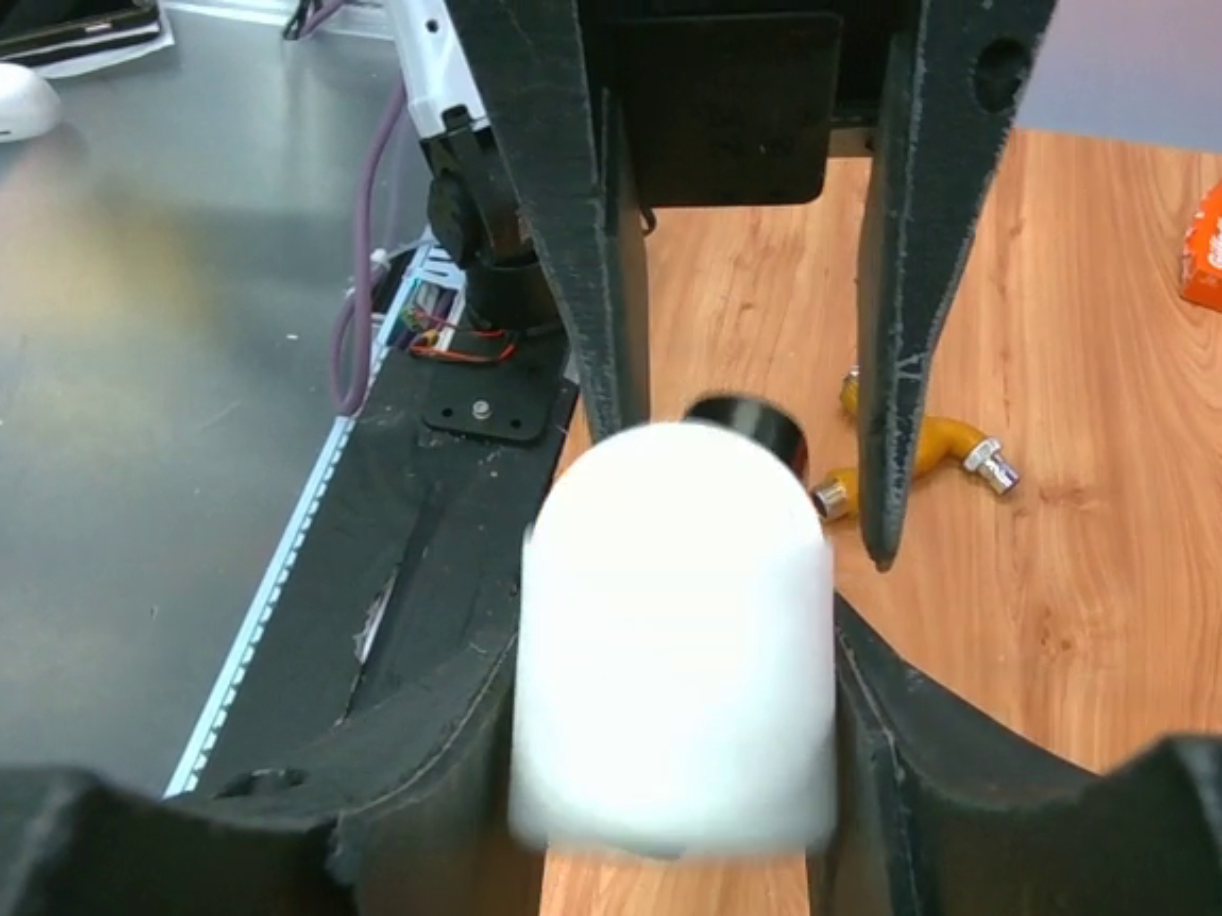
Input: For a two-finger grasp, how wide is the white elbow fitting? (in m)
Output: 0.03m
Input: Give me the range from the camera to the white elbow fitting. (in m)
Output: 0.08m
